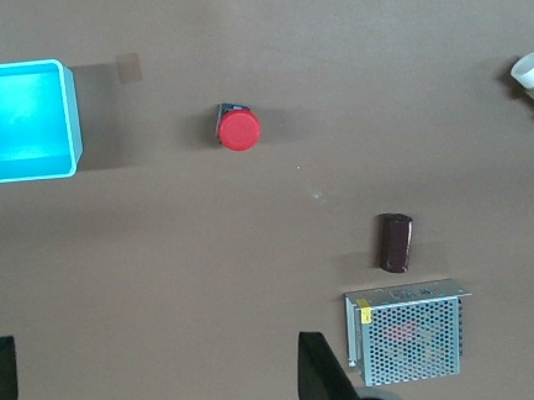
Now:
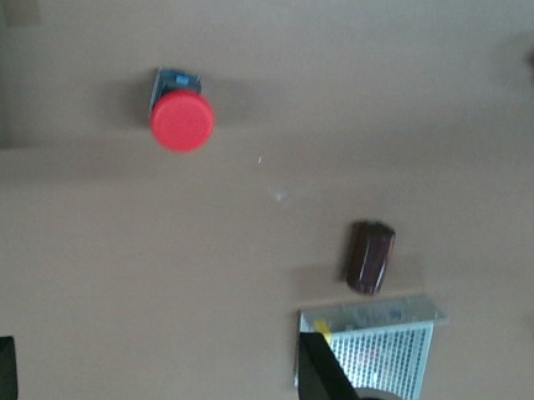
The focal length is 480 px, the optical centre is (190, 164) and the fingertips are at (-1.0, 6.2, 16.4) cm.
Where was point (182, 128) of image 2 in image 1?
[239, 133]
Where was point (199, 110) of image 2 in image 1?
[249, 120]
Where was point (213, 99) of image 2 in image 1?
[260, 119]
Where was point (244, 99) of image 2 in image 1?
[282, 122]
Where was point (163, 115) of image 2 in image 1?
[225, 126]
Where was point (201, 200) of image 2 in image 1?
[257, 200]
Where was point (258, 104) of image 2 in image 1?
[293, 125]
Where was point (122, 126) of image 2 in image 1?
[198, 146]
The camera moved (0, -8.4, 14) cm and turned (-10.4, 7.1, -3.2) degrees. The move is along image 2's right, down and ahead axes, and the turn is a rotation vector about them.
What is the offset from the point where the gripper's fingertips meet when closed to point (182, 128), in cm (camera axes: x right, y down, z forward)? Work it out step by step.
In image 1: (239, 133)
Lens distortion: small
Without the rotation = (239, 133) rotated by (10.4, -7.1, 3.2) degrees = (184, 45)
Parallax in y = 45 - 128 = -83 px
Pixels from centre = 45 - 164 = -119 px
Depth = (focal length × move down - pixels from centre × move ahead) / parallax = (480 × (-8.4) - (-119) × 14) / (-83) = (-4032 - (-1666)) / (-83) = -2366 / (-83) = 28.5 cm
Right of the camera = (x - centre x) × depth / focal length = (182 - 190) × 28.5 / 480 = -0.5 cm
Down from the camera = (y - centre y) × depth / focal length = (128 - 164) × 28.5 / 480 = -2.1 cm
Offset = (right, down, depth) - fingertips = (-0.5, -2.1, 28.5) - (-1.0, 6.2, 16.4) = (0.5, -8.3, 12.1) cm
If I closed now, would that point be between the fingertips? no
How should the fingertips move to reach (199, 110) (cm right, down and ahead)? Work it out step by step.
In image 1: (249, 120)
Lens distortion: small
Without the rotation = (249, 120) rotated by (10.4, -7.1, 3.2) degrees = (195, 32)
Parallax in y = 32 - 110 = -78 px
Pixels from centre = 32 - 164 = -132 px
Depth = (focal length × move down - pixels from centre × move ahead) / parallax = (480 × (-8.4) - (-132) × 14) / (-78) = (-4032 - (-1848)) / (-78) = -2184 / (-78) = 28.0 cm
Right of the camera = (x - centre x) × depth / focal length = (199 - 190) × 28.0 / 480 = 0.5 cm
Down from the camera = (y - centre y) × depth / focal length = (110 - 164) × 28.0 / 480 = -3.1 cm
Offset = (right, down, depth) - fingertips = (0.5, -3.1, 28.0) - (-1.0, 6.2, 16.4) = (1.5, -9.3, 11.6) cm
If I closed now, would that point be between the fingertips? no
